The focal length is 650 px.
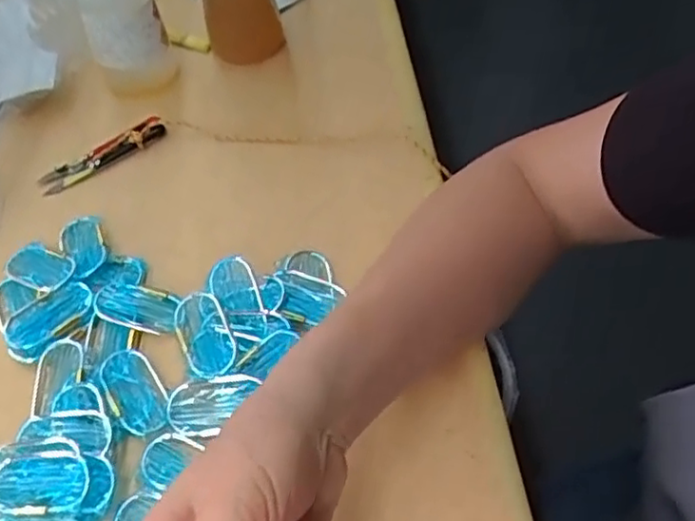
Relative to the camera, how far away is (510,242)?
1.220 feet

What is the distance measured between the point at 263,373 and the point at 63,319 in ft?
0.455

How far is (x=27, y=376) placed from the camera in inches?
15.48

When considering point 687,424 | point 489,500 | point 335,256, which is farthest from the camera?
point 335,256

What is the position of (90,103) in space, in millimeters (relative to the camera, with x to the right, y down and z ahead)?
(-225, -138, 566)

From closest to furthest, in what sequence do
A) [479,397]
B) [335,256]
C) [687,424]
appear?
[687,424]
[479,397]
[335,256]

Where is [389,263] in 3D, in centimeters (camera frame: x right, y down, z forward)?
(2.2, 0.2, 35.4)

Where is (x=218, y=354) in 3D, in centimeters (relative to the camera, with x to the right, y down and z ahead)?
(-7.7, 5.6, 38.6)

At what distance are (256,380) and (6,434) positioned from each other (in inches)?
5.91

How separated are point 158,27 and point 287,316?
0.288m

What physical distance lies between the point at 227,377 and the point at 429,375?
0.115m

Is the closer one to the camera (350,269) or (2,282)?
(2,282)

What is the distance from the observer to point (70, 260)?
17.37 inches

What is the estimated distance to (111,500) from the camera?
0.343 metres

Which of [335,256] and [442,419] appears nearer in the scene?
[442,419]

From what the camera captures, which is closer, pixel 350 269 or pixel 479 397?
pixel 479 397

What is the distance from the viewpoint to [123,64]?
1.727 ft

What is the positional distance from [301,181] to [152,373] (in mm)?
219

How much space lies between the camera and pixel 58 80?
0.556 metres

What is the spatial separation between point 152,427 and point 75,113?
1.087ft

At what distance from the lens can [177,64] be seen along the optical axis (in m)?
0.563

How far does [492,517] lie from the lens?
336mm

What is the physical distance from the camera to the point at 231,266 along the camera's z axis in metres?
0.408
